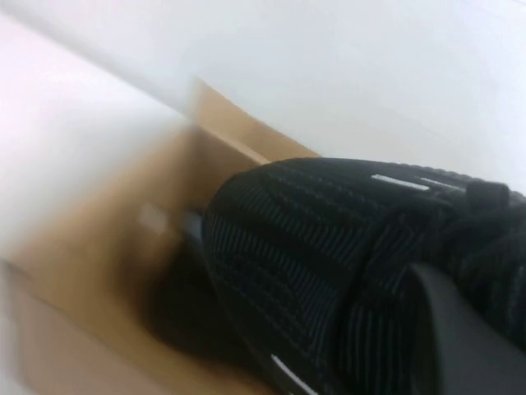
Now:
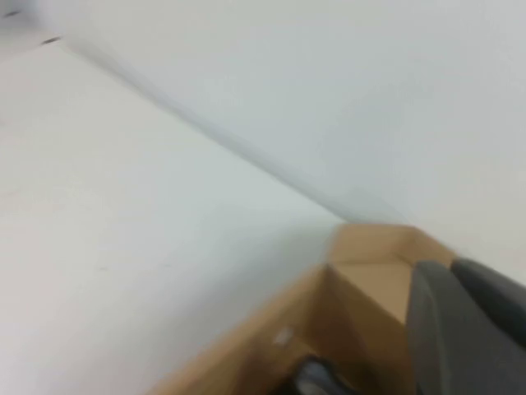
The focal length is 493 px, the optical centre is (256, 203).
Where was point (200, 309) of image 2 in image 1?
[48, 201]
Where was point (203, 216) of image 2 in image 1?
[46, 115]
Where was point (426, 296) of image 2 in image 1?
on the gripper
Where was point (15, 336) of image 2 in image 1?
out of view
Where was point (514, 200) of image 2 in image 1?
[358, 91]
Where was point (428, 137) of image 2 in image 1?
[285, 29]
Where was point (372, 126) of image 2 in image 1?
[232, 19]
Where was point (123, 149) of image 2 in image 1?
out of view
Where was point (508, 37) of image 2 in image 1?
out of view
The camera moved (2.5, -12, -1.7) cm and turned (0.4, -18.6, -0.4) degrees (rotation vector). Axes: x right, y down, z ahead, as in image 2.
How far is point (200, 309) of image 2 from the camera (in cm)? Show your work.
In image 1: (48, 201)
Lens distortion: small
Corrected for the turn = (48, 201) rotated by (-0.4, 18.6, 0.4) degrees = (219, 204)
Parallax in y = 204 − 309 = -105 px
Pixels from centre = 204 − 203 = 1 px
Depth = (focal length × move down − pixels from centre × move ahead) ÷ parallax = (493 × (-12) − 1 × (-1.7)) ÷ (-105) = (-5916 − (-1.7)) ÷ (-105) = -5914.3 ÷ (-105) = 56.3 cm
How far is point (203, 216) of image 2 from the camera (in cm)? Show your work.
In image 1: (46, 115)
Lens distortion: small
Corrected for the turn = (46, 115) rotated by (-0.4, 18.6, 0.4) degrees = (218, 124)
Parallax in y = 124 − 216 = -92 px
Pixels from centre = 124 − 203 = -79 px
Depth = (focal length × move down − pixels from centre × move ahead) ÷ parallax = (493 × (-12) − (-79) × (-1.7)) ÷ (-92) = (-5916 − 134.3) ÷ (-92) = -6050.3 ÷ (-92) = 65.8 cm
